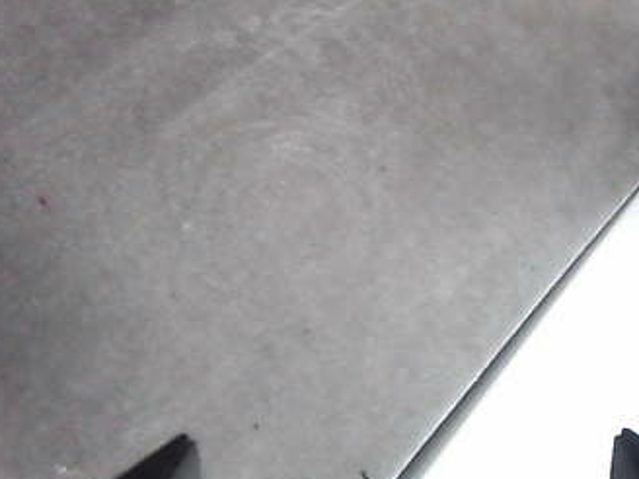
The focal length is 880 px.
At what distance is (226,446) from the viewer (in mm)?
289

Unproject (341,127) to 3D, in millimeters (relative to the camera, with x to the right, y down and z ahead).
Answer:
(9, -43, 343)

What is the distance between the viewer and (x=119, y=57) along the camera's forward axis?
0.31m

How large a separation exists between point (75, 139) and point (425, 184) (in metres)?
0.13

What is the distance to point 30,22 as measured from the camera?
29.9 centimetres

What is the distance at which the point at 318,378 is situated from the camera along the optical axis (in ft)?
1.02

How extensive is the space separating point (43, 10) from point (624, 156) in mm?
261

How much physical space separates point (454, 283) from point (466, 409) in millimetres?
50

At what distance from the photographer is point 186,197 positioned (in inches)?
12.05

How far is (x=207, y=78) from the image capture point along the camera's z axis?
0.32 meters

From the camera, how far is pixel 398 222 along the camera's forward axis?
1.123 ft

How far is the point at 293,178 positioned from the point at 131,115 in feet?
0.20

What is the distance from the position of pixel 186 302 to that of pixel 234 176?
5.0cm

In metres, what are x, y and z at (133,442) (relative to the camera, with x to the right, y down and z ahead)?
(-0.056, 0.062, 0.277)

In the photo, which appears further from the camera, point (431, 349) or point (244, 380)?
point (431, 349)

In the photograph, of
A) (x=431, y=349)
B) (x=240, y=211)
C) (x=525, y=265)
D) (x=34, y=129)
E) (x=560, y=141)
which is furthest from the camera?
(x=560, y=141)

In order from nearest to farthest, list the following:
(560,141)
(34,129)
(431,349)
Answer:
1. (34,129)
2. (431,349)
3. (560,141)

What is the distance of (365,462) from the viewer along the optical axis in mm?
309

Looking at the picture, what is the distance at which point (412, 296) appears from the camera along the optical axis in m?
0.34

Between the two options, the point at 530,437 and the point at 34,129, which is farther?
the point at 530,437

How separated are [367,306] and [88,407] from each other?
0.341 feet

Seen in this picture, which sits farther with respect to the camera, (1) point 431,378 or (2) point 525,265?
(2) point 525,265

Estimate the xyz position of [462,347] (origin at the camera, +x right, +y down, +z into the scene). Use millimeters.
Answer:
(56, 42, 340)
